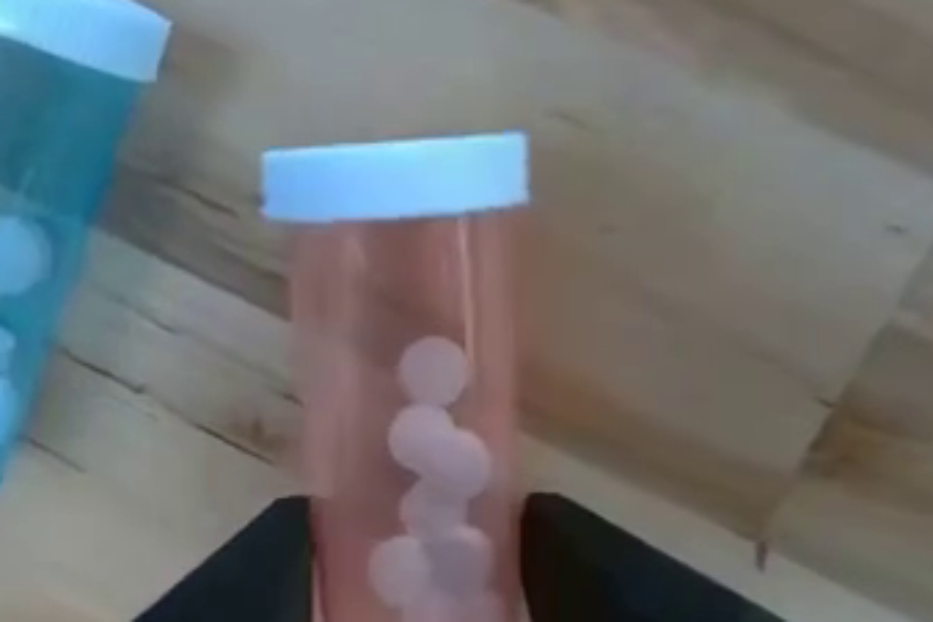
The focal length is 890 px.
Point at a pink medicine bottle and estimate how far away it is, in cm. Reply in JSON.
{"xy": [403, 210], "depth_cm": 8.6}
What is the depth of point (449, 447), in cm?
9.4
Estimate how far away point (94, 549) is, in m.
0.121
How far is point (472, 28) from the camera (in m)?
0.097
